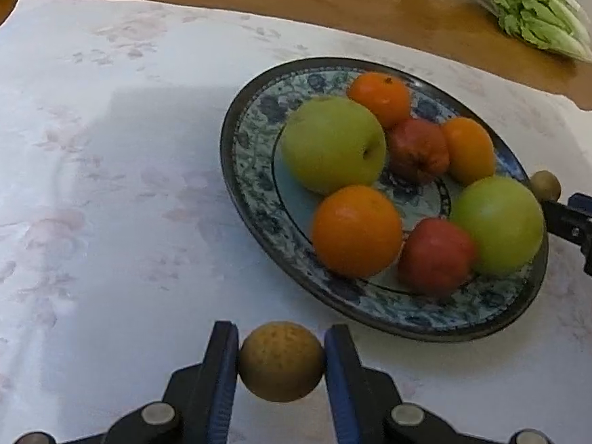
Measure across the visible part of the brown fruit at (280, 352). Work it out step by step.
Real size: about 2.3 cm
Opposite edges: (280, 321), (280, 403)
Size in pixels = 403 - 321 = 82 px
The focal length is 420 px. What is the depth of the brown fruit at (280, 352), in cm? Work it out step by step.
Depth = focal length * real size / size in pixels = 420 * 2.3 / 82 = 11.8 cm
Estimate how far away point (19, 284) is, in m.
0.139
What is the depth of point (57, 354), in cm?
12.8
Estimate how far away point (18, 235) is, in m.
0.150
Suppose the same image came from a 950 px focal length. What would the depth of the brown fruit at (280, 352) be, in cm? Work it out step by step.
Depth = focal length * real size / size in pixels = 950 * 2.3 / 82 = 26.6 cm
